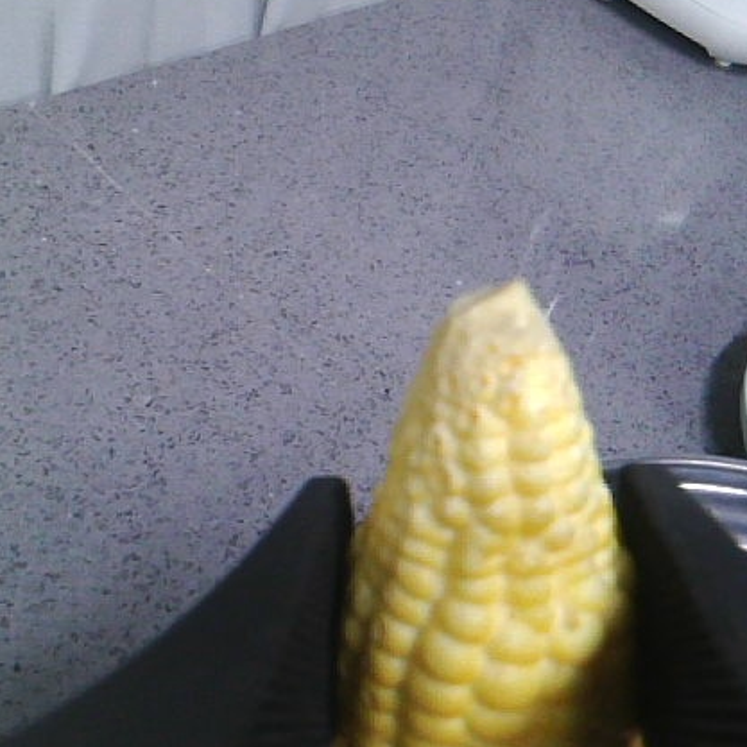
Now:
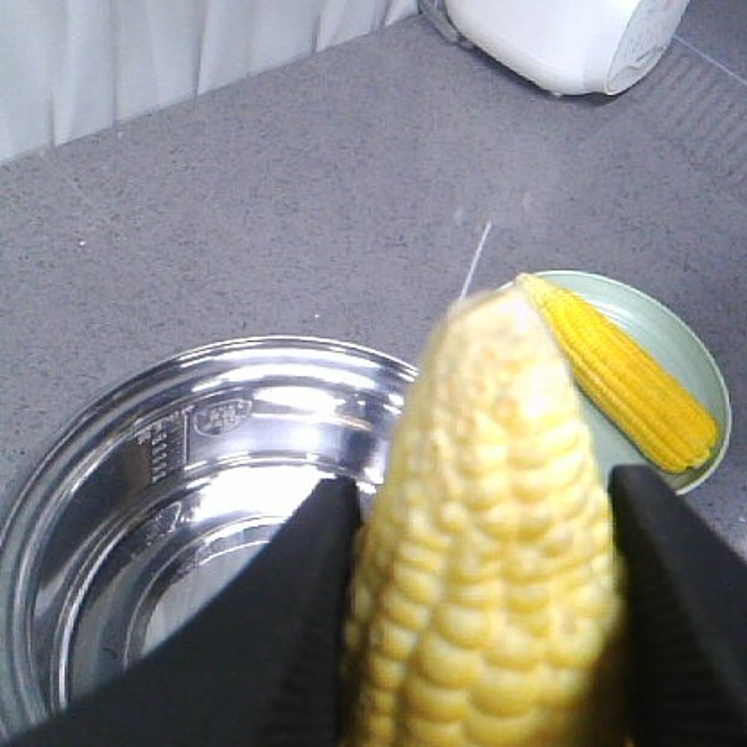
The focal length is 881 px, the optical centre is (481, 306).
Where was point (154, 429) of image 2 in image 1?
hidden
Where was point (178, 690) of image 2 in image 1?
on the gripper
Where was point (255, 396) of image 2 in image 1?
hidden
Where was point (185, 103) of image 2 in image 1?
[246, 44]
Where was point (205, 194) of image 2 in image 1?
[294, 178]
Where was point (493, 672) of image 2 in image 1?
moved
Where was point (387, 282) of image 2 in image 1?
[583, 319]
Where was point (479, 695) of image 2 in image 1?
moved
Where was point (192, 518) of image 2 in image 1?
out of view
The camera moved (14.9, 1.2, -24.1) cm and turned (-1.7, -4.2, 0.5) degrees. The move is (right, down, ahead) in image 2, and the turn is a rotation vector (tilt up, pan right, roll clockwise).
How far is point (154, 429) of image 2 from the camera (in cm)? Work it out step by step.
Match in image 1: hidden, so can't triangulate
Estimated depth: about 40.4 cm
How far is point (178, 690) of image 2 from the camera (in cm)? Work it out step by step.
Match in image 1: it moves with the camera, so can't triangulate
Estimated depth: about 7.1 cm
